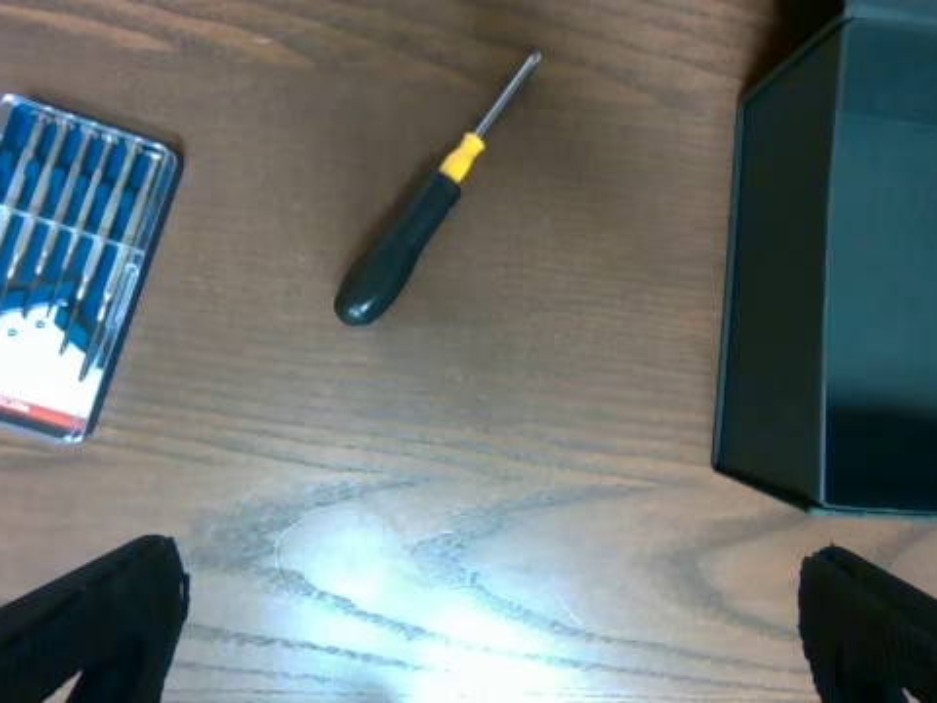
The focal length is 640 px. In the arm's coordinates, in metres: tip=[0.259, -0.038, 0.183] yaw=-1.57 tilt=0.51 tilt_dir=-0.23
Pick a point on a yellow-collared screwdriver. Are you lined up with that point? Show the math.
Yellow-collared screwdriver: at (377, 280)
Where the gripper would land: (439, 441)
Error right in the image ≈ -0.028 m
Error up in the image ≈ 0.070 m
Image right, in the arm's axes = (cos(yaw), sin(yaw)) = (cos(-1.57), sin(-1.57)) = (0.001, -1.000)
Image up, in the arm's axes = (-sin(yaw), cos(yaw)) = (1.000, 0.001)
Move = error right × image right + error up × image up = -0.028 × (0.001, -1.000) + 0.070 × (1.000, 0.001) = (0.070, 0.028) m
Goal = tip + move = (0.259, -0.038) + (0.070, 0.028) = (0.329, -0.010) m
Distance to move = √(0.070² + 0.028²) = 0.075 m
Lined up (within 0.02 m)? 0.075 ≥ 0.02, so no
